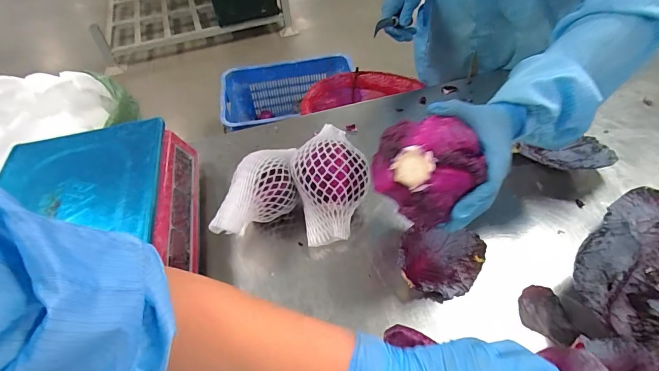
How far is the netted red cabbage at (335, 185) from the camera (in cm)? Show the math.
Edges: (322, 127), (348, 238)
Physical size ~ 16.5 cm
Apparent size = sqrt((348 - 322)**2 + (238 - 127)**2) = 114 px
Focal length ~ 380 px
Distance from the camera = focal length * physical size / apparent size = 380 * 16.5 / 114 = 55.0 cm
